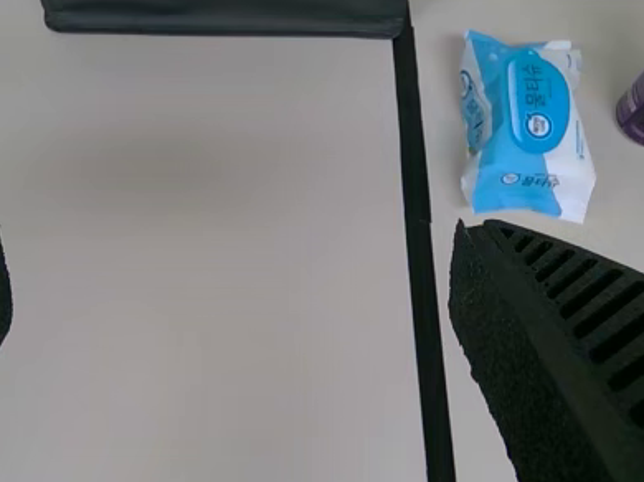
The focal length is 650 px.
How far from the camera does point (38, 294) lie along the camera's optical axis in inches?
16.93

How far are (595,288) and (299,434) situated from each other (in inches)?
13.48

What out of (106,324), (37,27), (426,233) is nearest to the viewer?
(106,324)

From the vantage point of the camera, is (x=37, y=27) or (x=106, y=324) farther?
(x=37, y=27)

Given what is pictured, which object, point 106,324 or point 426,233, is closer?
point 106,324

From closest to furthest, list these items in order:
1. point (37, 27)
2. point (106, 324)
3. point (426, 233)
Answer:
1. point (106, 324)
2. point (426, 233)
3. point (37, 27)

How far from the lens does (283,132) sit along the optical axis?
1.609ft

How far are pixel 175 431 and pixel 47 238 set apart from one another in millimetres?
162

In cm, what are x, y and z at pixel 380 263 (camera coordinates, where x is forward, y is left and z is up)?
(45.9, -4.0, -1.5)

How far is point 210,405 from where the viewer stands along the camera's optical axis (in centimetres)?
41.4

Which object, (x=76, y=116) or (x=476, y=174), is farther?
(x=76, y=116)

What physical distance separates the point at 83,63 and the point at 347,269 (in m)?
0.268

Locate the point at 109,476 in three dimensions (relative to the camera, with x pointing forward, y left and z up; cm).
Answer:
(39.4, 12.9, -14.3)

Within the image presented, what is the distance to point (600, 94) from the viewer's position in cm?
52.8

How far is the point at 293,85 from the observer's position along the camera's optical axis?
0.507 m

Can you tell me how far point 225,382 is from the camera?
42.1 centimetres

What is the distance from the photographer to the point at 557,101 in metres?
0.451

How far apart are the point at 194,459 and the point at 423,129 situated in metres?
0.288

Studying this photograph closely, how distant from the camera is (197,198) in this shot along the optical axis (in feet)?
1.527

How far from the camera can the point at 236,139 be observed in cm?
48.6

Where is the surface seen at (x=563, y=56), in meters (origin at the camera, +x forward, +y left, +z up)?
(0.478, -0.176, 0.135)

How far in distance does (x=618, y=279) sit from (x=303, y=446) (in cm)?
34.4

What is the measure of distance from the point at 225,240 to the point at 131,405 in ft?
0.413
